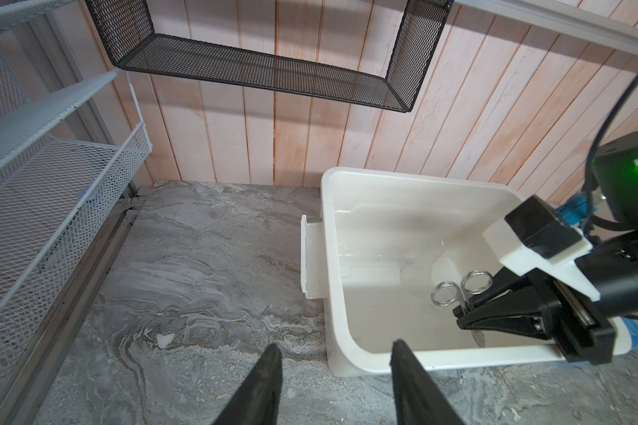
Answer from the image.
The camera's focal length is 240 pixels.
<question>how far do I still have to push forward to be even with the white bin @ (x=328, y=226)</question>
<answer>I'd say 0.183 meters.</answer>
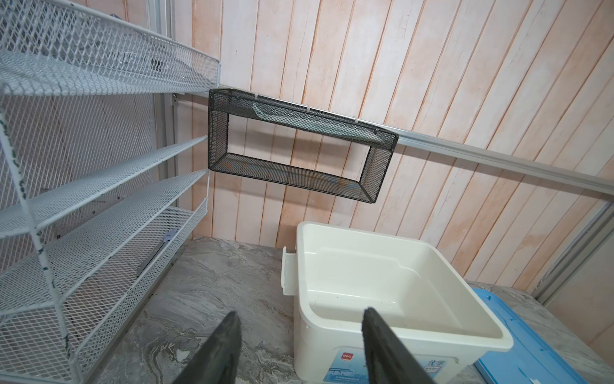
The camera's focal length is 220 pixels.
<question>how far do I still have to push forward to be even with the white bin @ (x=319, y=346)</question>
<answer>I'd say 0.125 meters.</answer>
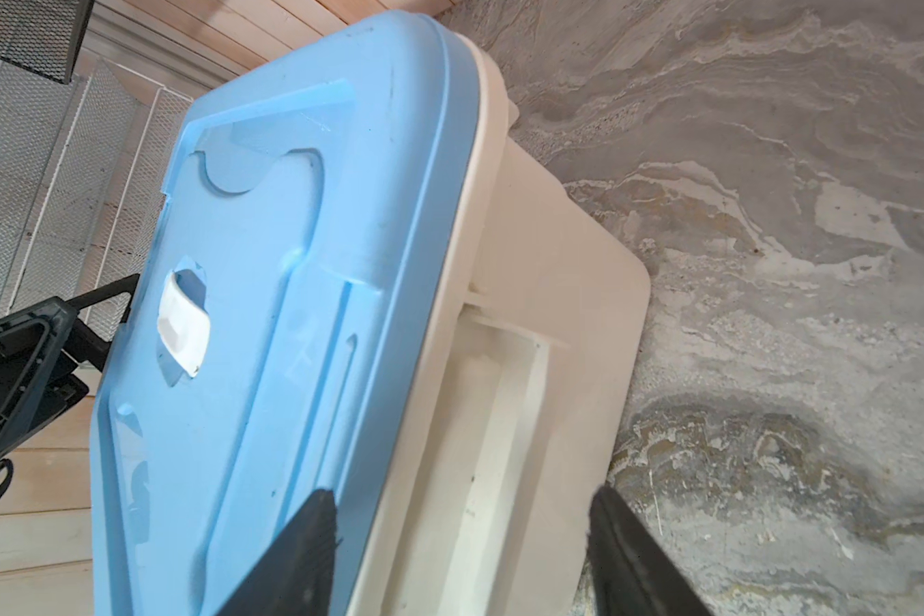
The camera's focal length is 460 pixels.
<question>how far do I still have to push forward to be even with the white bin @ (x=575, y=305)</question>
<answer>I'd say 0.093 meters.</answer>
